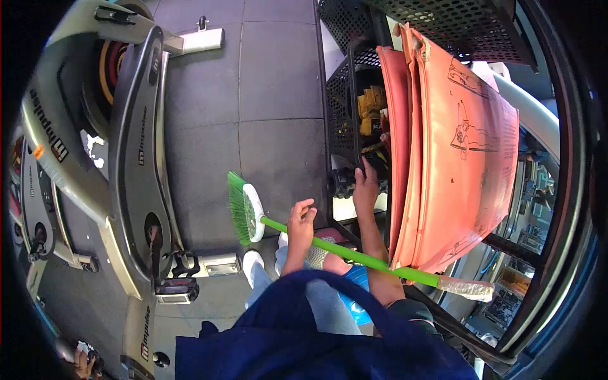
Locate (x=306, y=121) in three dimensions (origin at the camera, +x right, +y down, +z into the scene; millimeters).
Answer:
(-2, -296, 808)

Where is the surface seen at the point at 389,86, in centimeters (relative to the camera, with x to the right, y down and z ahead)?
(13.8, -17.2, 27.1)

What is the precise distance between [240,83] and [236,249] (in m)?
0.721

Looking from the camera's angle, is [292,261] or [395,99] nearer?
[395,99]

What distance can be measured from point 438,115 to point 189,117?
83.1cm

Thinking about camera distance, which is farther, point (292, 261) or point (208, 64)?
point (208, 64)

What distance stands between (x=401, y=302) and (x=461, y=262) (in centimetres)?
132.3

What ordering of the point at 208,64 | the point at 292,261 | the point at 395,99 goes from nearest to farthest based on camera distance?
1. the point at 395,99
2. the point at 292,261
3. the point at 208,64

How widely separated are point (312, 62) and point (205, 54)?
476mm

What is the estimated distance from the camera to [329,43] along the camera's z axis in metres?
0.674

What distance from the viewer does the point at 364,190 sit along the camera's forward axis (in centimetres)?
45.2

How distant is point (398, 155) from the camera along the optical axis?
28.0 centimetres

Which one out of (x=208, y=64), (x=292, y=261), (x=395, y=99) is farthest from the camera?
(x=208, y=64)

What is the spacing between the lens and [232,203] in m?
0.758

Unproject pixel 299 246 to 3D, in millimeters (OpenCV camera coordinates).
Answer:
(-17, 116, 390)

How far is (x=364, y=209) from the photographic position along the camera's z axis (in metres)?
0.447

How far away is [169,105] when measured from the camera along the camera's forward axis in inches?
24.43

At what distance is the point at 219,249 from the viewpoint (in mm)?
781

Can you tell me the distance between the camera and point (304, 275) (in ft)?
0.954

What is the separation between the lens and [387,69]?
269mm

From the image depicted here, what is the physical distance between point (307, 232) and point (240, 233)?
0.477m

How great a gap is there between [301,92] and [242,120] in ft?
0.912
